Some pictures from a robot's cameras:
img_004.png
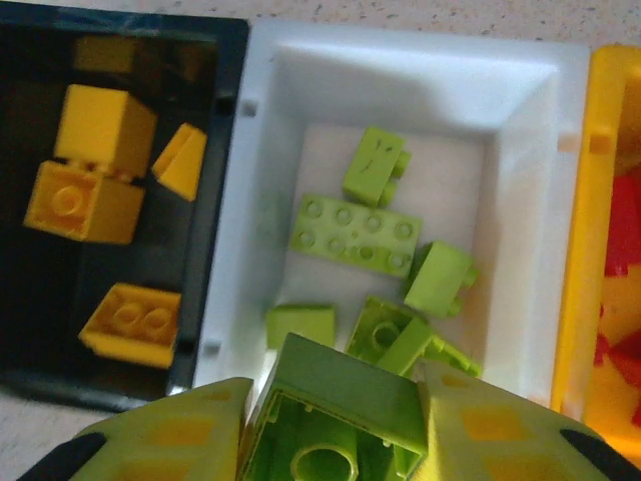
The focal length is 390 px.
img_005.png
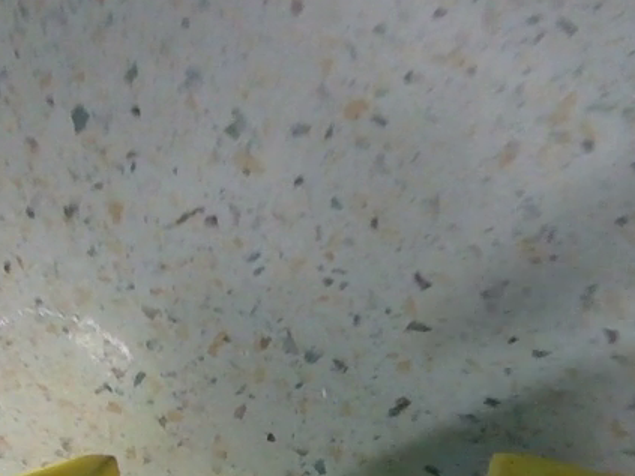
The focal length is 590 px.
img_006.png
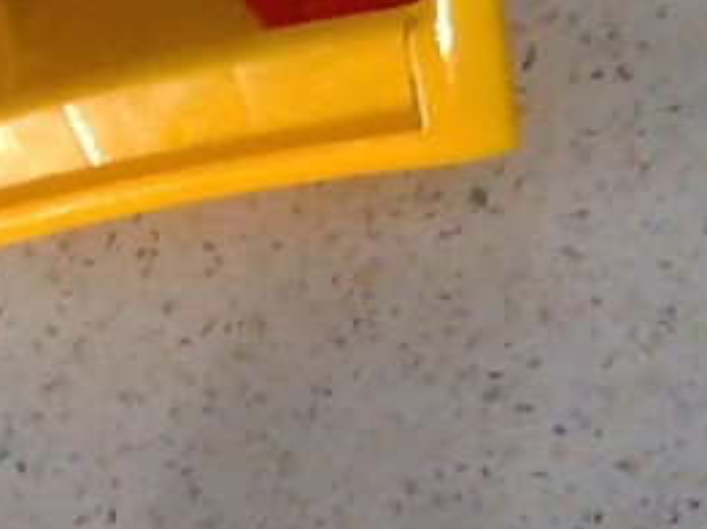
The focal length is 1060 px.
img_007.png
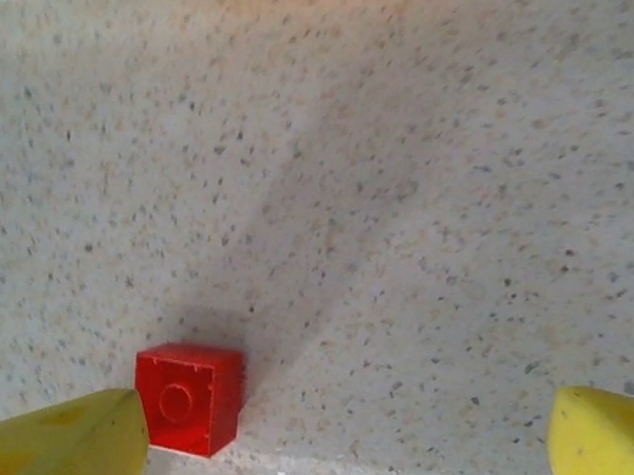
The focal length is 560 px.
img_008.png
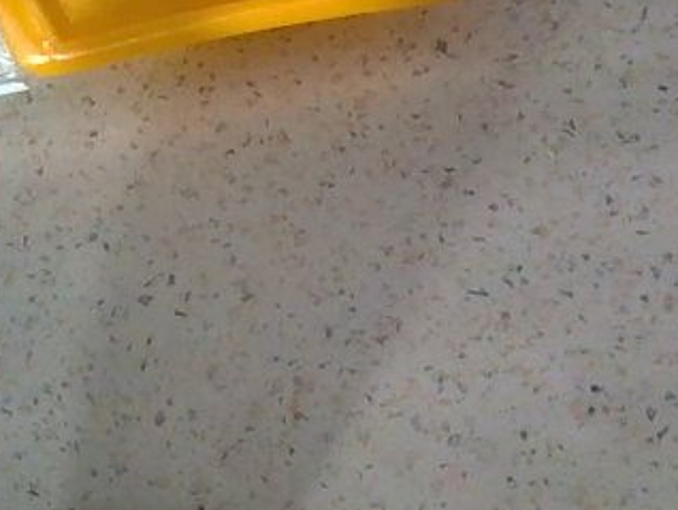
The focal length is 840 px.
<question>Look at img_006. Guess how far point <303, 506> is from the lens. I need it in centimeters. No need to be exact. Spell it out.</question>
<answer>Twenty-one centimetres</answer>
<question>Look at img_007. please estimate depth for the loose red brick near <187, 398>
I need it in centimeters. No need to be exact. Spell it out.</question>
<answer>Nineteen centimetres</answer>
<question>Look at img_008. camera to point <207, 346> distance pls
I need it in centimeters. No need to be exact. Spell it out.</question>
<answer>Twenty-four centimetres</answer>
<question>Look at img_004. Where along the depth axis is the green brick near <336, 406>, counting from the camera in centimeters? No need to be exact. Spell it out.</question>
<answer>Seven centimetres</answer>
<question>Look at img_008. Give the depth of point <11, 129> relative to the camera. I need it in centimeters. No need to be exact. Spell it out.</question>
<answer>Twenty-seven centimetres</answer>
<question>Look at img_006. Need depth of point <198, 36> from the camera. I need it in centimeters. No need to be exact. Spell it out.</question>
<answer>Twenty-two centimetres</answer>
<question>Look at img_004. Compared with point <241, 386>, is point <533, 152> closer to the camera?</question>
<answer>No</answer>
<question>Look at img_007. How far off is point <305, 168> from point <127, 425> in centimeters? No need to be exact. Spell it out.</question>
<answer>Thirteen centimetres</answer>
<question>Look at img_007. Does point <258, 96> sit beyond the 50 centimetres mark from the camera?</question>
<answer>No</answer>
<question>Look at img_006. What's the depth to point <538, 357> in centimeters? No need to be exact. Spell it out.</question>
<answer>Twenty centimetres</answer>
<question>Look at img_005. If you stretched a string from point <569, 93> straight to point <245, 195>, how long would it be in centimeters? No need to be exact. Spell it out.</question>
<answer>Five centimetres</answer>
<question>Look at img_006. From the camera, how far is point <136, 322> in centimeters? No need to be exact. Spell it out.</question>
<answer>Twenty-two centimetres</answer>
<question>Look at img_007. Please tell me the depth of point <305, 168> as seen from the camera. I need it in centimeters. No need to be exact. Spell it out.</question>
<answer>Twenty centimetres</answer>
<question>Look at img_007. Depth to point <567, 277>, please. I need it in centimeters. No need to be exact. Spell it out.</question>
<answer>Seventeen centimetres</answer>
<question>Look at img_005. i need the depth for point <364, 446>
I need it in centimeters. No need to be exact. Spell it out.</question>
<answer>Ten centimetres</answer>
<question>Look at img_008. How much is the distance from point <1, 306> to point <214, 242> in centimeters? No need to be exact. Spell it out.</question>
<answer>Seven centimetres</answer>
